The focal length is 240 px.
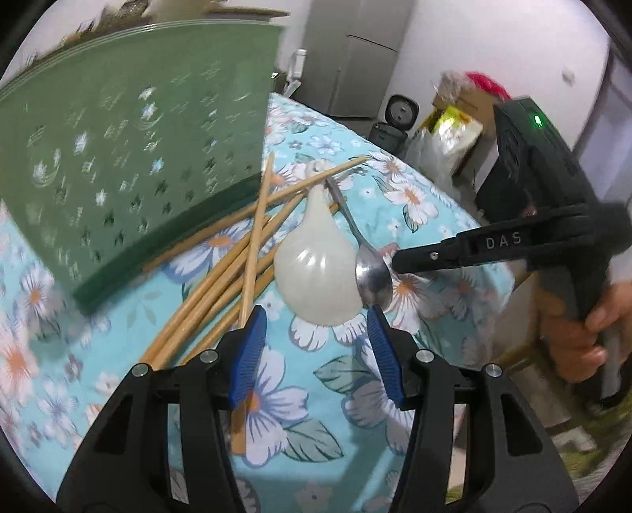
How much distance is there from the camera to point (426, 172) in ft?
3.899

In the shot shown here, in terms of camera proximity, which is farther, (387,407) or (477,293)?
(477,293)

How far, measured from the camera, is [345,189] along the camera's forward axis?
22.9cm

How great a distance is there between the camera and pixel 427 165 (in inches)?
46.02

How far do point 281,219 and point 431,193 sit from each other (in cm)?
19.4

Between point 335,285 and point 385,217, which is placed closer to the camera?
point 335,285

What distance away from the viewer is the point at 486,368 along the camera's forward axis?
6.0 centimetres

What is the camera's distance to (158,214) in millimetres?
127

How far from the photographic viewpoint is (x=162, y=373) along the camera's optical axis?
65mm

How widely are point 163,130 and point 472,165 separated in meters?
2.048

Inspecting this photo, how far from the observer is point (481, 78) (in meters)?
1.015

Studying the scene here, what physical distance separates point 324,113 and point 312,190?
1.908 m

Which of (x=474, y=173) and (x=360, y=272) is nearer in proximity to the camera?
(x=360, y=272)

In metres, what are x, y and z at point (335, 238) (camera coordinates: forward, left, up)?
(0.167, -0.012, 0.009)

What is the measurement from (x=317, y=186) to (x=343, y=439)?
0.650ft

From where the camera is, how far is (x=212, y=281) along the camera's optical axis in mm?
131

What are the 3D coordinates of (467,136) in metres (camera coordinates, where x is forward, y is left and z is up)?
(1.171, -0.932, 0.714)

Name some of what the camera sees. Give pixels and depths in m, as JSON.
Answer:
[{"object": "chopsticks", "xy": [252, 252], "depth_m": 0.145}, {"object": "tabletop", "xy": [414, 205], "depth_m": 0.238}]
